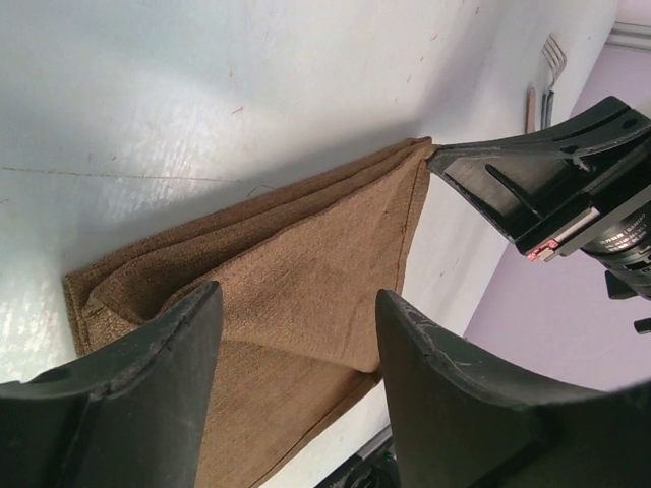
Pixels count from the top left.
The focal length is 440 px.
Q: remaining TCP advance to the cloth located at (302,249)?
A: 6 centimetres
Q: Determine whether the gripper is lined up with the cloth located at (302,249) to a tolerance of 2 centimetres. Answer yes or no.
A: No
